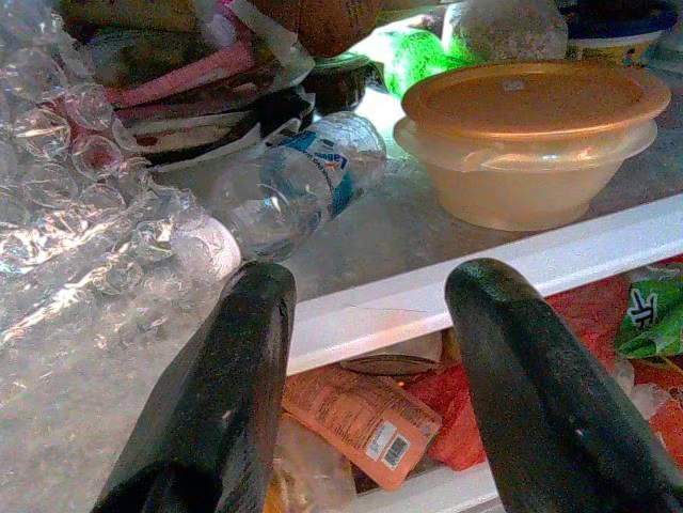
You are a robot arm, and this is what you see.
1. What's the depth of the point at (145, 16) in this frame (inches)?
about 13.4 inches
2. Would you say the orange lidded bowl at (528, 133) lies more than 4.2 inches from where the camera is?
yes
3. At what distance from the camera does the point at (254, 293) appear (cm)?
about 8.1 centimetres
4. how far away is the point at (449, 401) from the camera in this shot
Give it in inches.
about 13.2 inches
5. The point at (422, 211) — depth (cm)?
about 27.6 centimetres
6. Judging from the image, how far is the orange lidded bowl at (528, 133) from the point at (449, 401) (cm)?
about 22.0 centimetres
